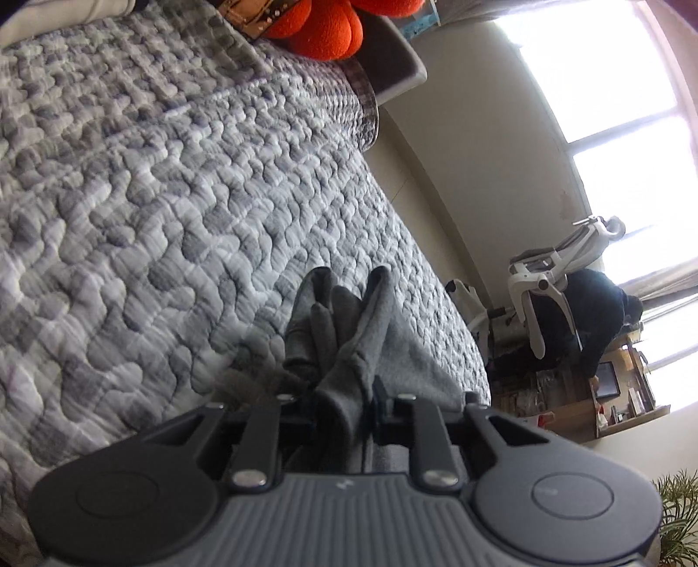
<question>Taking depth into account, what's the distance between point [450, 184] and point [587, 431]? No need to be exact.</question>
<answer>roughly 1.9m</answer>
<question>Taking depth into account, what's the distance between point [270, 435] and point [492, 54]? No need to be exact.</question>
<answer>roughly 2.3m</answer>
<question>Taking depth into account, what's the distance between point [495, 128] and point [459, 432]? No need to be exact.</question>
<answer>roughly 2.2m</answer>
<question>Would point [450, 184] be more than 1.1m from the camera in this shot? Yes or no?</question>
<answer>yes</answer>
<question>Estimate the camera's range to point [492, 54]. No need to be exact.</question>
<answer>roughly 1.4m</answer>
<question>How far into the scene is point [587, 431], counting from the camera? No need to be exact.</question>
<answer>roughly 1.5m</answer>
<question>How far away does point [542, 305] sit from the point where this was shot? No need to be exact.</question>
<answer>roughly 1.5m</answer>
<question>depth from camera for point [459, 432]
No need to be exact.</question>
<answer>roughly 0.1m</answer>
